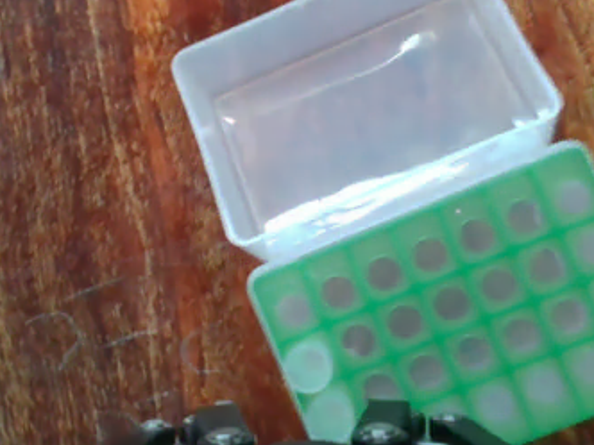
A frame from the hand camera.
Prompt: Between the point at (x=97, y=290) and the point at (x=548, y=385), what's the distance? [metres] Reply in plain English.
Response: The Euclidean distance from the point at (x=97, y=290) to the point at (x=548, y=385) measures 0.241 m.

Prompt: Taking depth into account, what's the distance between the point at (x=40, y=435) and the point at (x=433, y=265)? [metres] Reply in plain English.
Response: The estimated distance from the point at (x=433, y=265) to the point at (x=40, y=435) is 0.253 m.

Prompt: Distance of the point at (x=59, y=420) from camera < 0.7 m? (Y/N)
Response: Y.

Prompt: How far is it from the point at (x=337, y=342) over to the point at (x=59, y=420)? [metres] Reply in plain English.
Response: The real-world distance between the point at (x=337, y=342) and the point at (x=59, y=420) is approximately 0.212 m.

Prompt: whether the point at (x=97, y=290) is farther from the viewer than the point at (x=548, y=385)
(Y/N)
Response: Y.

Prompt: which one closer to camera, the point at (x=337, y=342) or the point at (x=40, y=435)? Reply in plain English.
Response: In this photo, of the point at (x=337, y=342) and the point at (x=40, y=435), the one closer to the camera is the point at (x=337, y=342).

